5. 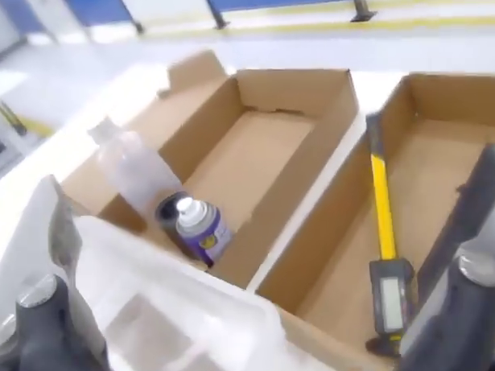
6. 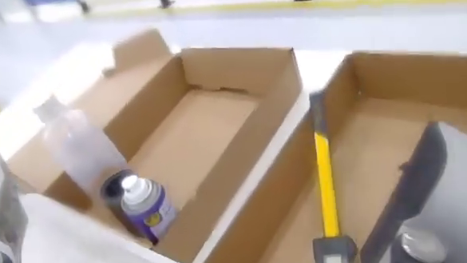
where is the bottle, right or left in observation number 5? left
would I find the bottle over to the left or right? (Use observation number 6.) left
